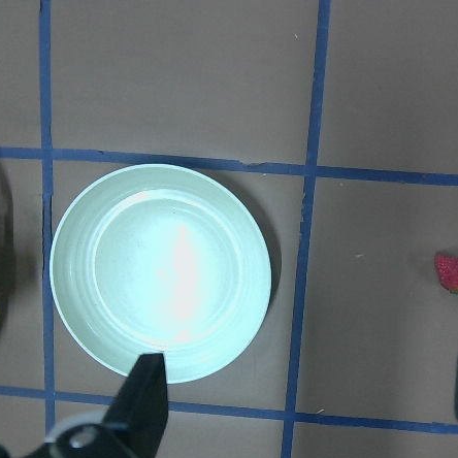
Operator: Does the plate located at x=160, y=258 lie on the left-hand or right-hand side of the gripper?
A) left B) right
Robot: A) left
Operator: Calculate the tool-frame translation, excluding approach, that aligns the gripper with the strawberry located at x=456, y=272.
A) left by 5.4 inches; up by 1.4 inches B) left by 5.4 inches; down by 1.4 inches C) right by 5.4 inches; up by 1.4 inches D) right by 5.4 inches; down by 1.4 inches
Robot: D) right by 5.4 inches; down by 1.4 inches
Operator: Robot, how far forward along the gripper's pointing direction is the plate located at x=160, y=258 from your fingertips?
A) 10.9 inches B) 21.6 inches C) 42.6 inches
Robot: A) 10.9 inches
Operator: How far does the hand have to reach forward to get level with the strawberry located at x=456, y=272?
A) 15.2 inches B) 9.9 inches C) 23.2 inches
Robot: B) 9.9 inches
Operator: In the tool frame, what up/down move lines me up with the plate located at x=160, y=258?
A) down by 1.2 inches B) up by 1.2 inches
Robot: A) down by 1.2 inches
